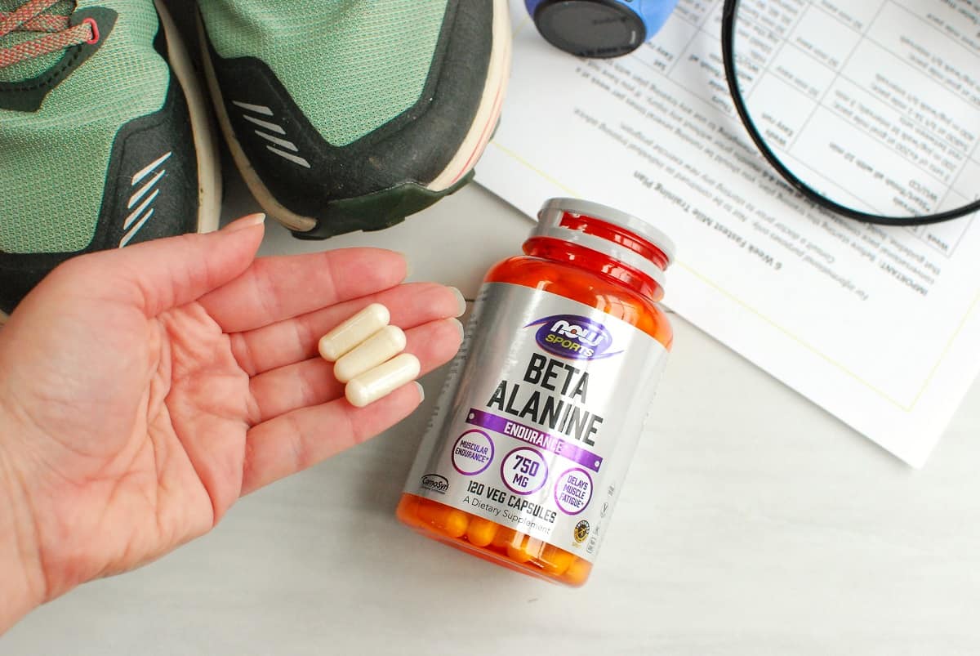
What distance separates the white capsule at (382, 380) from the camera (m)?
Somewhere near 0.347 m.
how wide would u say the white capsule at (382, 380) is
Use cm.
I'd say 0.9 cm.
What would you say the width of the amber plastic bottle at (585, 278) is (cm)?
Roughly 5.8 cm.
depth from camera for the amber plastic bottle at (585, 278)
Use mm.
Somewhere near 351 mm.
